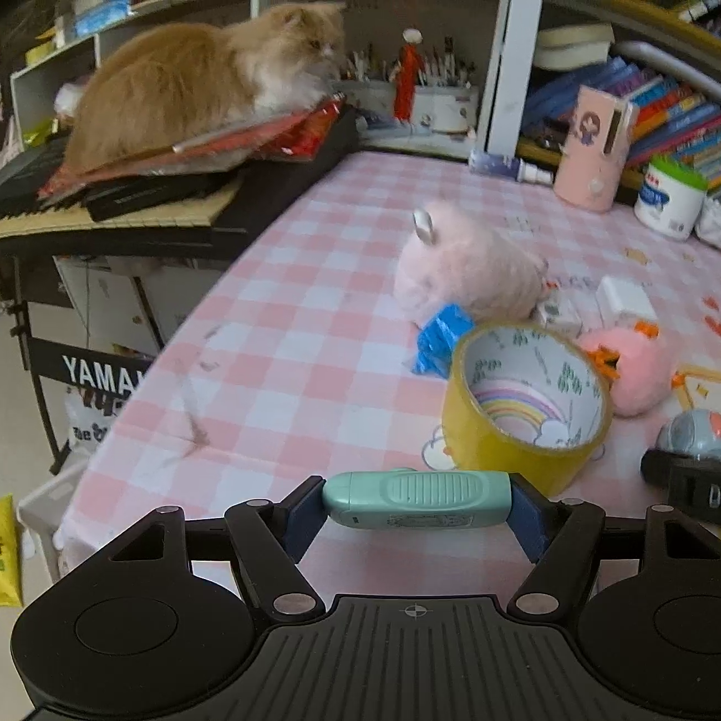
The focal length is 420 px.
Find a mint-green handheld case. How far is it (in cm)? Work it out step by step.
Position in the image: (416, 497)
Opposite edges: (323, 499), (512, 499)
Size in the image = 512 − 323 = 189 px
Actual size ≈ 6.2 cm
Distance from the camera = focal length × actual size ÷ size in the image = 420 × 6.2 ÷ 189 = 13.8 cm
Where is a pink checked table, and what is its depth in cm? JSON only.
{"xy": [305, 311], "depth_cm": 27.7}
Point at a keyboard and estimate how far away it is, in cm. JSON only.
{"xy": [176, 214], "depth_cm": 34.7}
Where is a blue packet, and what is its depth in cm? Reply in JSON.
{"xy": [438, 339], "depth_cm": 21.9}
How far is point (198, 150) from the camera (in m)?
0.339
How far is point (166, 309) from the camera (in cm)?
92.3
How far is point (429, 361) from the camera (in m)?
0.232
